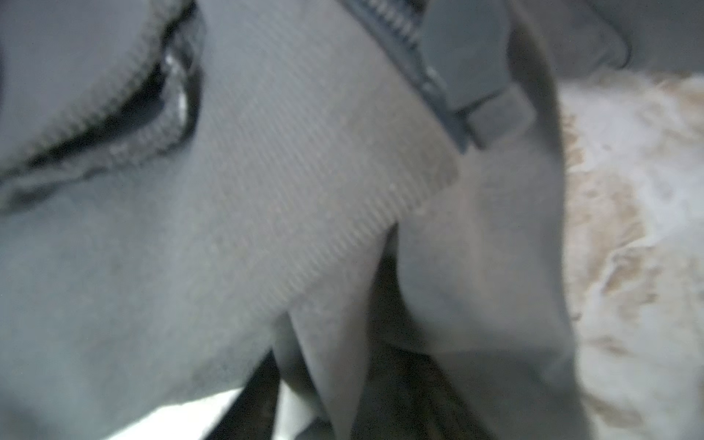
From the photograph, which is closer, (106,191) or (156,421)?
(106,191)

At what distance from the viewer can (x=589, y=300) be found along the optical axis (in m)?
0.099

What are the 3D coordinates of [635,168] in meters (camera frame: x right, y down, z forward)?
(0.124, -0.020, 0.106)

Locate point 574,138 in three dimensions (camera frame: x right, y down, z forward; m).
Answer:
(0.100, -0.033, 0.108)

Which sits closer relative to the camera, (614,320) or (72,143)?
(72,143)

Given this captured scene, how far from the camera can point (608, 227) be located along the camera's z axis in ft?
0.336

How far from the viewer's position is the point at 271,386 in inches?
2.46

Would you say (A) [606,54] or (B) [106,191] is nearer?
(B) [106,191]

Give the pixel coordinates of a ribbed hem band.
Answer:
(305,171)

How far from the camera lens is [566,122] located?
10.9cm

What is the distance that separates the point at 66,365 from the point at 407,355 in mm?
92

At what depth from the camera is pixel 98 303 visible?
0.061 meters

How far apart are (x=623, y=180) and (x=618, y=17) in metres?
0.062

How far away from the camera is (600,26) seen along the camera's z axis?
103 mm

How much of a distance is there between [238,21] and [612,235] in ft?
0.488

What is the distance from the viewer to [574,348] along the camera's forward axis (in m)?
0.094

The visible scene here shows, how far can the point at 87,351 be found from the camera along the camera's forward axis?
63 mm

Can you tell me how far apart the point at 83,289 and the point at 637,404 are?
0.604 ft
